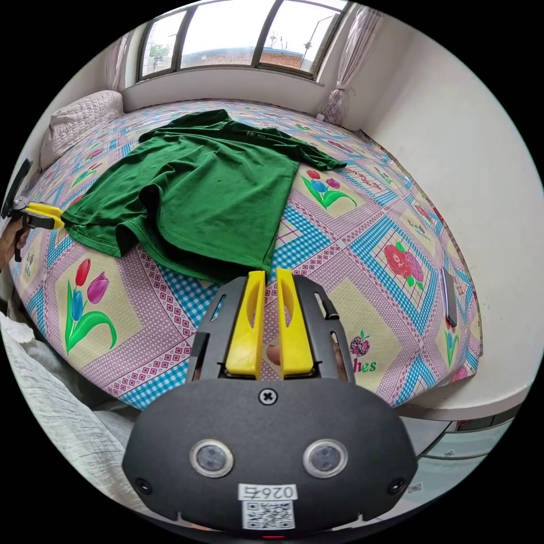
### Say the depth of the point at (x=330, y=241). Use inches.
Approximately 10.8 inches.

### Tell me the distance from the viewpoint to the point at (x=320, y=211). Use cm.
I'd estimate 30.9 centimeters.

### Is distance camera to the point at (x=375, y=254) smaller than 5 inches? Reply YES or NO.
NO.

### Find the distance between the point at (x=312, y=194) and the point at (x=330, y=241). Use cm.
Straight line: 13.5 centimeters.

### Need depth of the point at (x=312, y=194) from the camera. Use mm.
Somewhere near 332 millimeters.

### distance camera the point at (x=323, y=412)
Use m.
Maybe 0.039 meters.

